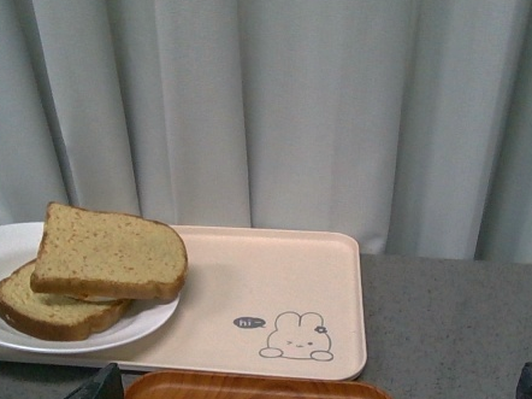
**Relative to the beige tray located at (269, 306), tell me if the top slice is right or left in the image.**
left

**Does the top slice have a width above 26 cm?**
no

